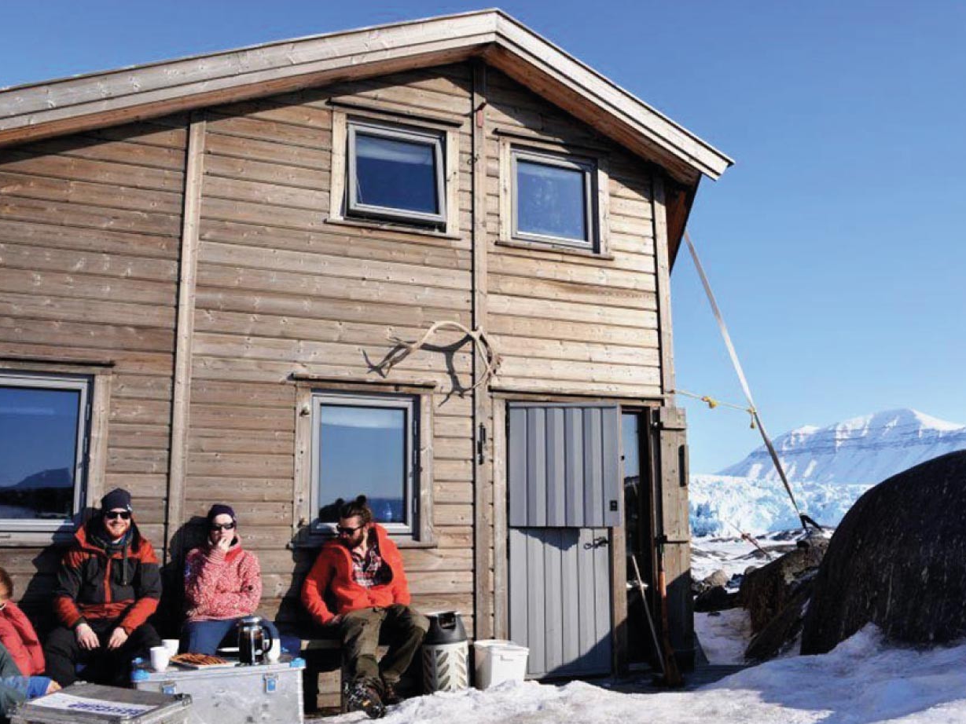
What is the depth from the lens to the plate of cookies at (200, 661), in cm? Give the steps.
Edges: (171, 660), (228, 662)
Physical size across the line of sight ≈ 32.1 cm
Size in pixels = √((228 − 171)² + (662 − 660)²) = 57 px
Focal length ≈ 840 px
Depth = focal length × physical size / size in pixels = 840 × 32.1 / 57 = 473.1 cm
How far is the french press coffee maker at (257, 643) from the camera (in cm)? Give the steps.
Edges: (255, 615), (255, 664)
Physical size across the line of sight ≈ 28.6 cm
Size in pixels = 664 − 615 = 49 px
Depth = focal length × physical size / size in pixels = 840 × 28.6 / 49 = 490.3 cm
